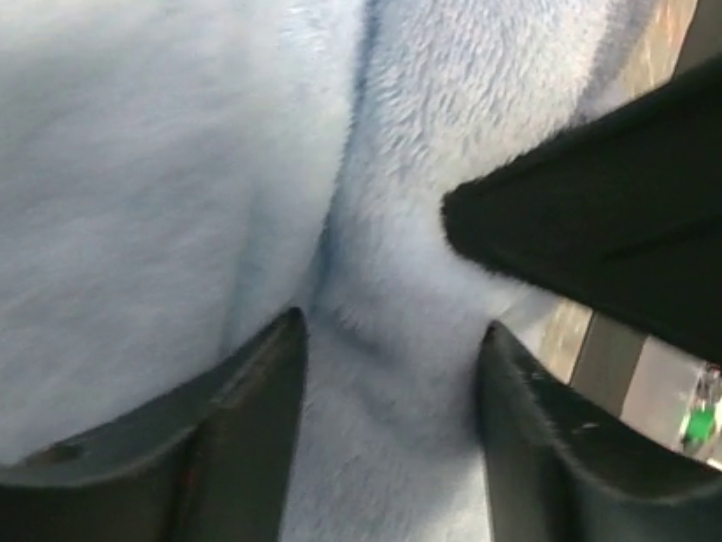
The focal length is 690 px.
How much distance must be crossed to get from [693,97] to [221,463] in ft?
0.321

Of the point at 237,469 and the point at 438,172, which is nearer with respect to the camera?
the point at 237,469

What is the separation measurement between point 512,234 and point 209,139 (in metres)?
0.060

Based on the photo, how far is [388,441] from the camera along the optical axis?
0.508ft

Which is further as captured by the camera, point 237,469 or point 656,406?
point 656,406

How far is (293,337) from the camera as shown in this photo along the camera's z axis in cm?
13.7

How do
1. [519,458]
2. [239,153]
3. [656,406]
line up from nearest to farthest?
[519,458], [239,153], [656,406]

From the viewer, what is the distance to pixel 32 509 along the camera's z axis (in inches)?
1.91

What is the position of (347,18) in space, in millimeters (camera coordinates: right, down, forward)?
(-2, -48, 130)

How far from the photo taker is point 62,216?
0.351ft

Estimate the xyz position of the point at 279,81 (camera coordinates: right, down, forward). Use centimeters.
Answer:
(-1.4, -3.4, 12.4)

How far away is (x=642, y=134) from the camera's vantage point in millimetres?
123

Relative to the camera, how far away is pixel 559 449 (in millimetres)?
78

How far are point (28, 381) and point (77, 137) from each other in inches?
1.55

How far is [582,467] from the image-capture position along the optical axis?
70mm

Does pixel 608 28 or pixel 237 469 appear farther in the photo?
pixel 608 28

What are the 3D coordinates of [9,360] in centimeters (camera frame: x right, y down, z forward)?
(-5.3, 1.3, 10.8)

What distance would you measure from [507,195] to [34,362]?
3.49 inches

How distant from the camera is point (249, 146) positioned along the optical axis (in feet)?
0.408

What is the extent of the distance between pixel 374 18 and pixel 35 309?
8.0 centimetres

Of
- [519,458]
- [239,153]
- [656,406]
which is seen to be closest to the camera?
[519,458]

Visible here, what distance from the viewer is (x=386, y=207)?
140 mm
